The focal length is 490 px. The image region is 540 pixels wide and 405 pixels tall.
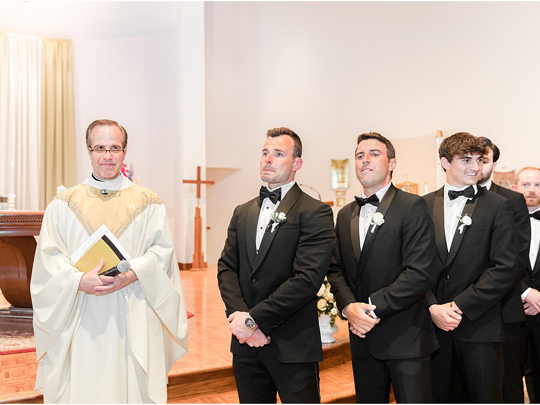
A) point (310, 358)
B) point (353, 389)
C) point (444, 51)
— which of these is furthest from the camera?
point (444, 51)

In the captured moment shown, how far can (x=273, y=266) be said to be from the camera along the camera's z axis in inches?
98.6

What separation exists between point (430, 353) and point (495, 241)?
775 millimetres

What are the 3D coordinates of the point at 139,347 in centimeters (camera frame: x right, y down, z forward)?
(-68, 76, 256)

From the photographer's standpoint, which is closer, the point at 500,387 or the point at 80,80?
the point at 500,387

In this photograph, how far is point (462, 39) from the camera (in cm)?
961

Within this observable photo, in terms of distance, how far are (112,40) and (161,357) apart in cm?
934

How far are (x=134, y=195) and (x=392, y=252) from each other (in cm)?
144

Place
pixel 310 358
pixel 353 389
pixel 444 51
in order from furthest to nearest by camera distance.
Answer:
pixel 444 51
pixel 353 389
pixel 310 358

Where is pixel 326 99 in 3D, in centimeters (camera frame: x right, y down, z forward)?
(130, -238, 1132)

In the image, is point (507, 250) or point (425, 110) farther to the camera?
point (425, 110)

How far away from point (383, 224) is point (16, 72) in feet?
30.9

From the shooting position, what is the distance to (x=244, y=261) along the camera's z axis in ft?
8.54

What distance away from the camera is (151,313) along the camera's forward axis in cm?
265

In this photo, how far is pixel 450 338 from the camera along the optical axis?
284 cm

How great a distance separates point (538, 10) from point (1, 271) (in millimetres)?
9130

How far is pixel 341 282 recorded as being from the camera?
273 centimetres

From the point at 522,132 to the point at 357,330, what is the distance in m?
7.35

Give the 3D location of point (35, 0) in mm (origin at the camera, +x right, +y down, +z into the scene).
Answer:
(-4403, -3796, 9157)

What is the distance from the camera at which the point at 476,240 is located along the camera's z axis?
2850 mm

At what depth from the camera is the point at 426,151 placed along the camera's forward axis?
10085 millimetres

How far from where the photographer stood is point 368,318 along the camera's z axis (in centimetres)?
248

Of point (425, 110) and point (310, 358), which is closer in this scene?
point (310, 358)
